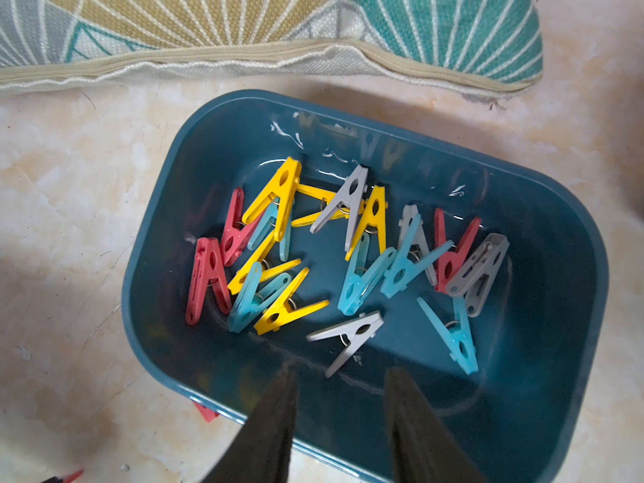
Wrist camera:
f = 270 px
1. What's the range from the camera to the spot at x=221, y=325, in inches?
Approximately 8.4 in.
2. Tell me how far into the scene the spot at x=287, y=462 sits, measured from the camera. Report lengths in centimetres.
Approximately 8.7 cm.
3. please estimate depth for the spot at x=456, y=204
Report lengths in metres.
Approximately 0.193 m.
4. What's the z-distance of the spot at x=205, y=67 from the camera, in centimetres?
Approximately 16.4 cm.
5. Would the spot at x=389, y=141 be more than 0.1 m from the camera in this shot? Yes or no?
Yes.
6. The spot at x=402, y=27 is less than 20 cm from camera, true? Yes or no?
Yes.
